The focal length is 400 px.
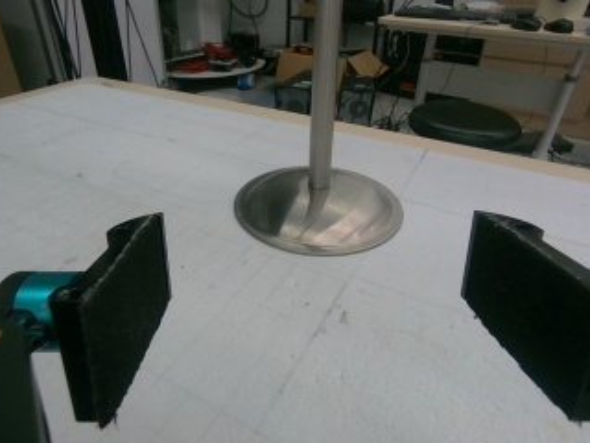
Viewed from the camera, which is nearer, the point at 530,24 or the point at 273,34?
the point at 530,24

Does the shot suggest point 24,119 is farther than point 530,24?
No

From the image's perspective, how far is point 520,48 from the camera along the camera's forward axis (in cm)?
214.4

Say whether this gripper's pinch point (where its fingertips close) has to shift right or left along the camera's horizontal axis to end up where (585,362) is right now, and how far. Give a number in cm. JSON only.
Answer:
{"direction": "right", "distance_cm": 4.4}

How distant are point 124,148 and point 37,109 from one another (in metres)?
0.222

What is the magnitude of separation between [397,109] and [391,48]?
2.068ft

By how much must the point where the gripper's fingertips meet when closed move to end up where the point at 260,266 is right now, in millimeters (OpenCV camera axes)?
(-28, 26, 175)

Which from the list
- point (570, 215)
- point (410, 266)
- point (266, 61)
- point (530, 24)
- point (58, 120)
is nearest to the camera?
point (410, 266)

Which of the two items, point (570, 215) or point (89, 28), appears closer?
point (570, 215)

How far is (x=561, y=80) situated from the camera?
5.551 ft

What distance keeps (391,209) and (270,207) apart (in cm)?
10.5

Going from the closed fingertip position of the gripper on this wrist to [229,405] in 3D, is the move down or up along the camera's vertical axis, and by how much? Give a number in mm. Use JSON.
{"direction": "down", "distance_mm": 85}

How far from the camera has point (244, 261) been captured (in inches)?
11.50

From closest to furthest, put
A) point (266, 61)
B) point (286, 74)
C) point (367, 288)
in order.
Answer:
point (367, 288) < point (286, 74) < point (266, 61)

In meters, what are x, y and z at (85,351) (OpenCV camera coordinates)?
(-0.033, 0.021, 0.062)

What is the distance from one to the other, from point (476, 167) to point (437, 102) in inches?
39.25

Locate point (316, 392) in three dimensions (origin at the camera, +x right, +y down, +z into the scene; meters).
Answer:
(0.011, 0.088, 0.206)

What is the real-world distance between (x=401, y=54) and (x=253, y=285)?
2.940 m

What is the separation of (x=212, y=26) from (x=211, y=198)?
3.350m

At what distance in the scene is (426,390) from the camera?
0.210m

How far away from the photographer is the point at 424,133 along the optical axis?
1196 mm

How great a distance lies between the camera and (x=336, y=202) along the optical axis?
350 mm

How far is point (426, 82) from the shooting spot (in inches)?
76.71

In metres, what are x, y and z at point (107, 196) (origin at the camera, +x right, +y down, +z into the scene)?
(-0.174, -0.023, 0.362)

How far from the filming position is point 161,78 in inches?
101.07

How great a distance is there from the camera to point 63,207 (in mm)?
343

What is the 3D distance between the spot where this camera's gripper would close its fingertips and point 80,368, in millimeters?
65
